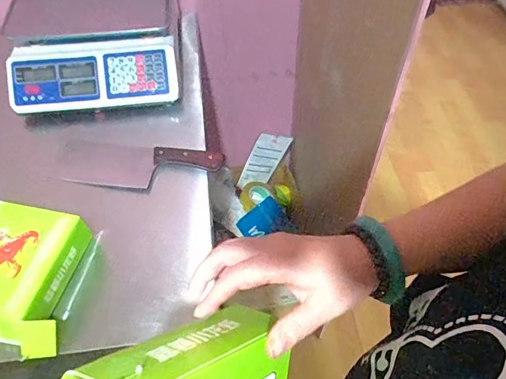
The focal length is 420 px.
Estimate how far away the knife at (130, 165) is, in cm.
72.8
